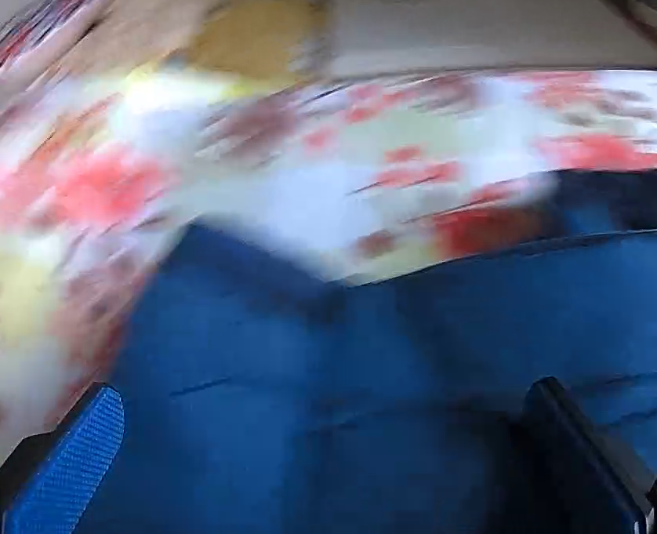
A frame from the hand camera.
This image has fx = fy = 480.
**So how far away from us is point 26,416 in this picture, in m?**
0.181 meters.

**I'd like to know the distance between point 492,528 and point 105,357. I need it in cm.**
17.7 centimeters.

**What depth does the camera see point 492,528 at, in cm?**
8.8 centimeters.

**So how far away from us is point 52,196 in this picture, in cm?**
25.2 centimeters.

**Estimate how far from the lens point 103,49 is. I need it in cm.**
63.5 centimeters.

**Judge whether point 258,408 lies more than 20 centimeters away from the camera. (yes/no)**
No.

